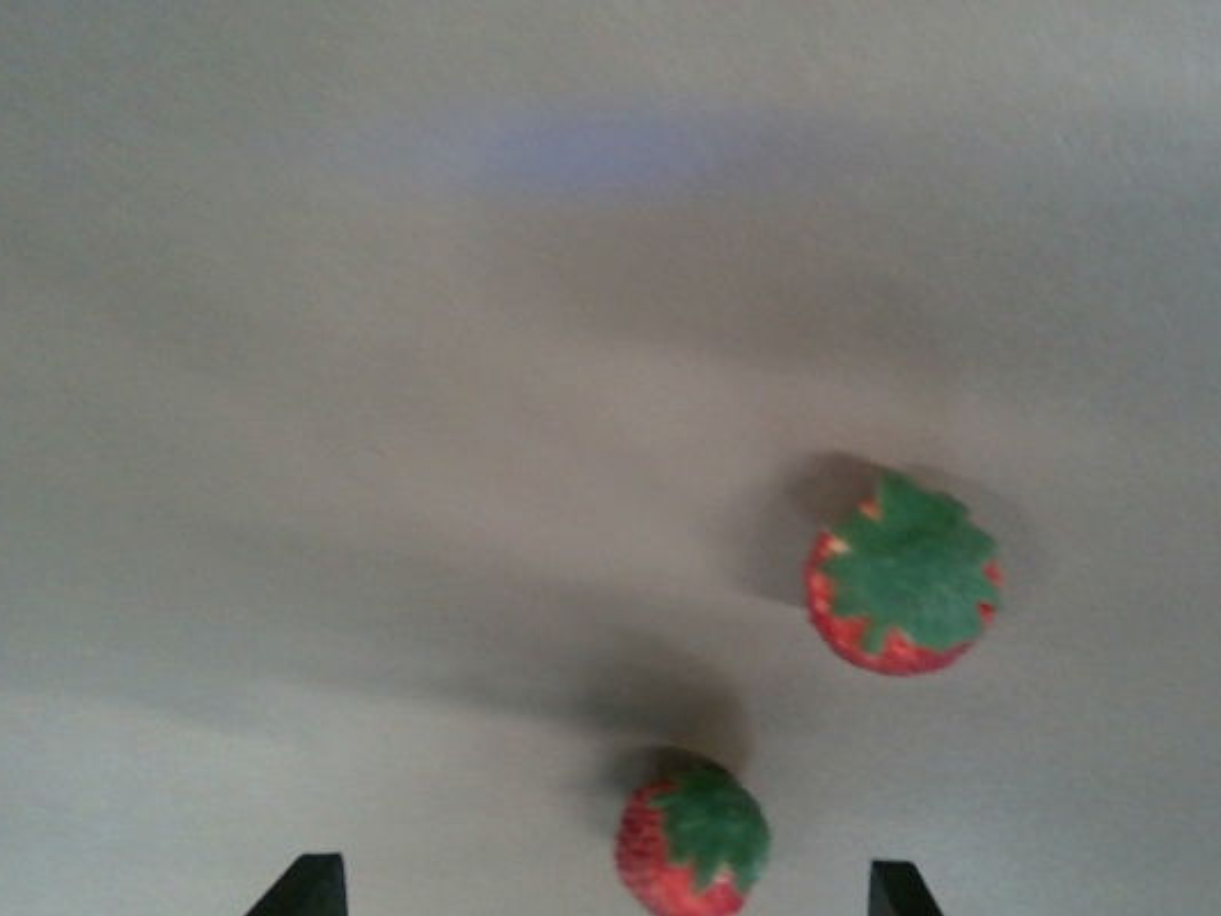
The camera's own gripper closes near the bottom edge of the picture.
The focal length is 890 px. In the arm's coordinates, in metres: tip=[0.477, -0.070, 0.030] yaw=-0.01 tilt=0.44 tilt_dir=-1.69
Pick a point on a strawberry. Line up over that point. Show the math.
Strawberry: at (906, 582)
Spot straight below the gripper: (632, 741)
Error right in the picture: about 0.046 m
Error up in the picture: about 0.060 m
Picture right, in the arm's axes = (cos(yaw), sin(yaw)) = (cos(-0.01), sin(-0.01)) = (1.000, -0.010)
Picture up, in the arm's axes = (-sin(yaw), cos(yaw)) = (0.010, 1.000)
Move = error right * picture right + error up * picture up = 0.046 * (1.000, -0.010) + 0.060 * (0.010, 1.000) = (0.047, 0.060) m
Target = tip + move = (0.477, -0.070) + (0.047, 0.060) = (0.524, -0.010) m
Distance to move = sqrt(0.047^2 + 0.060^2) = 0.076 m
Lined up before moving (within 0.02 m)? 0.076 >= 0.02, so no
